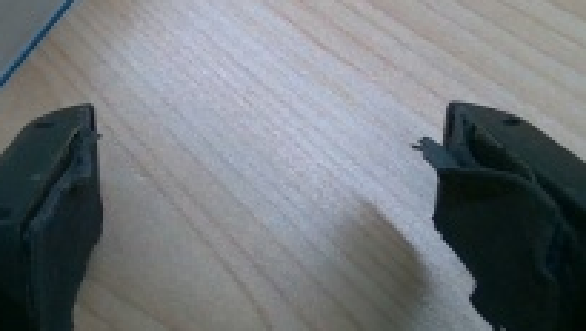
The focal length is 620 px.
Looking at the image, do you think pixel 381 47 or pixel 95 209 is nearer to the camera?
pixel 95 209

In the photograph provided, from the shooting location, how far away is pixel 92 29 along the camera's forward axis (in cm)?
12.0

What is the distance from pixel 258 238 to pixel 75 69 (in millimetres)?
48

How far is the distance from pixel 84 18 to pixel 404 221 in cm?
7.4

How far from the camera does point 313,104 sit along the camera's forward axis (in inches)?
4.93

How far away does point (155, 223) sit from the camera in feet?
0.357

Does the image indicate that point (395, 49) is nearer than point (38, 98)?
No

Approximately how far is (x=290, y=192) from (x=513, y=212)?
0.045 m

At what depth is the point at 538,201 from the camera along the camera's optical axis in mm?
76

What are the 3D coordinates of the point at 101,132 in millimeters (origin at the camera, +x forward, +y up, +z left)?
(113, 6, 36)

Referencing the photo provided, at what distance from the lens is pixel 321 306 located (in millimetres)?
110

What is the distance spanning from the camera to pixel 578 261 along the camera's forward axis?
72mm

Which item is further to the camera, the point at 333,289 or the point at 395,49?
the point at 395,49

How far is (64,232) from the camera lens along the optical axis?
2.85 inches

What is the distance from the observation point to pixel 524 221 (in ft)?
0.258

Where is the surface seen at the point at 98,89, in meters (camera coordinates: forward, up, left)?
(0.116, 0.015, 0.037)

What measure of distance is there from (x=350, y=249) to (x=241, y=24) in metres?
0.051

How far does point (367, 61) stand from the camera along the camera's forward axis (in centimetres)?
13.2

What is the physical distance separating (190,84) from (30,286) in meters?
0.065

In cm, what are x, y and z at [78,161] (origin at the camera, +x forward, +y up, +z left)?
(8.1, 0.1, 2.9)
